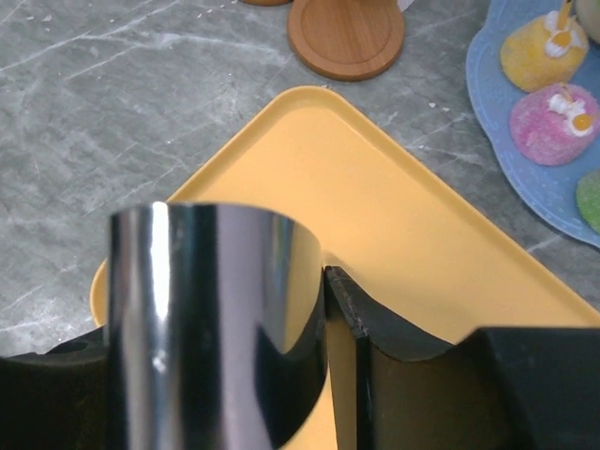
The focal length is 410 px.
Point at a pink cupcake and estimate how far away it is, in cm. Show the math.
Pixel: (554, 117)
Endpoints: (542, 89), (571, 159)
Span in pixels = √((571 − 542)² + (159 − 89)²) = 76 px
Physical span ≈ 5.2 cm
Distance from the camera = focal length × physical span / span in pixels = 410 × 5.2 / 76 = 28.1 cm
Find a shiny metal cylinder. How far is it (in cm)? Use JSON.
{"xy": [215, 333], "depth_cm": 8.2}
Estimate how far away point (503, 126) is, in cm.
29.3
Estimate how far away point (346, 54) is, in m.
0.304
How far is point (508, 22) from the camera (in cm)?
31.0
